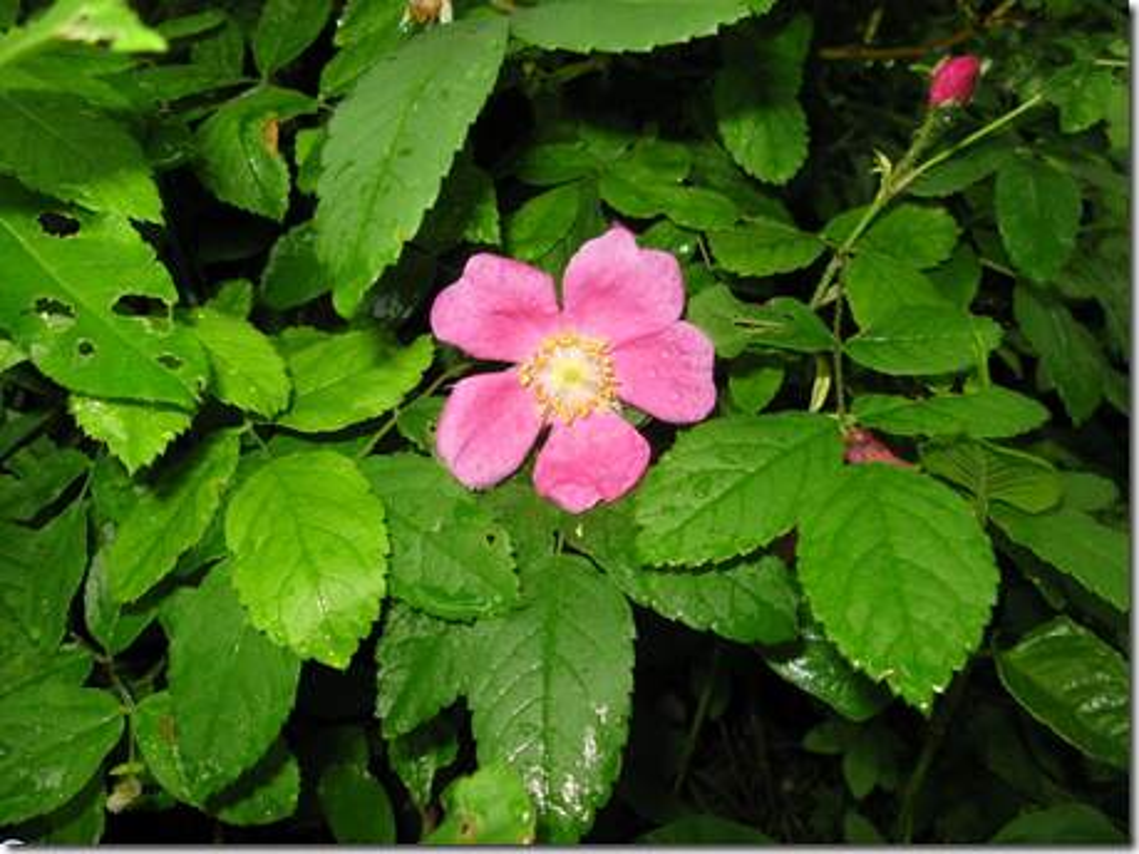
The pink petal @ [497, 311] has a width of 2 centimeters.
A gripper closing on the wild rose blossom @ [569, 368] needs an opening of about 5 centimeters.
Straight-line distance, the pink petal @ [497, 311] to the flower center @ [571, 376]: 2 centimeters.
